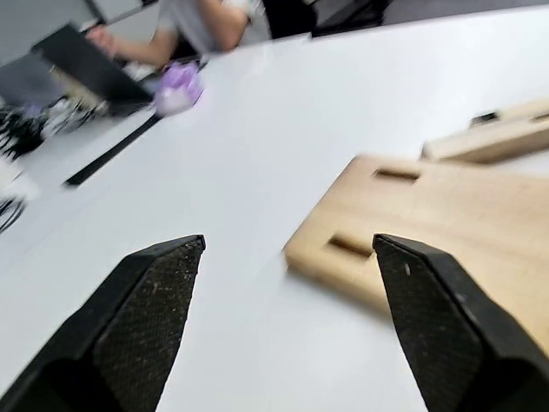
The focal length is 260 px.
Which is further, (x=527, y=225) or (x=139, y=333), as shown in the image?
(x=527, y=225)

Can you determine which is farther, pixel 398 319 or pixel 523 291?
pixel 523 291

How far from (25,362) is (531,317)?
40.2 centimetres

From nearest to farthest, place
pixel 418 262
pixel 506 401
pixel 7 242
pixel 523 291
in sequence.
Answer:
pixel 506 401 → pixel 418 262 → pixel 523 291 → pixel 7 242

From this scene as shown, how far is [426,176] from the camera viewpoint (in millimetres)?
218

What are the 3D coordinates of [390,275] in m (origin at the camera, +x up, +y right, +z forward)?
(-0.023, 0.038, 0.085)

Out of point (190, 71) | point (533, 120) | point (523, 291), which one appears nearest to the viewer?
point (523, 291)

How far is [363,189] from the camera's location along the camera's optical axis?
229 mm

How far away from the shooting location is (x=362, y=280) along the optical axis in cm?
17.1

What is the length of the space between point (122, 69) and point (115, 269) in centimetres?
77.2

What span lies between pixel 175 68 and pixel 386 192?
615 millimetres

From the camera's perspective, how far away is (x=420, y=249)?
0.236 ft

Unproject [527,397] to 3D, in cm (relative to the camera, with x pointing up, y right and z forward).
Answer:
(-3.3, 4.4, 4.1)

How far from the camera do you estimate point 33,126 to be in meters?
0.884

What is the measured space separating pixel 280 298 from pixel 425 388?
155mm

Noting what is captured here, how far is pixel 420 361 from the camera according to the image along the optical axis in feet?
0.217

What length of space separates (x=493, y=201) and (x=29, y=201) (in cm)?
72.7

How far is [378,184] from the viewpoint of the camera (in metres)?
0.229

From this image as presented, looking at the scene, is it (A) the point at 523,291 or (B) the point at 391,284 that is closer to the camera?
(B) the point at 391,284

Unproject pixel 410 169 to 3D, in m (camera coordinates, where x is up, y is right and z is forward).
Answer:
(0.031, 0.118, 0.228)

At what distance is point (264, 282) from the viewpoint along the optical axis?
0.748ft

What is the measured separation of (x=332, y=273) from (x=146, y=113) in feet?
2.314

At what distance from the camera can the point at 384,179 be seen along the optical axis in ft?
0.768
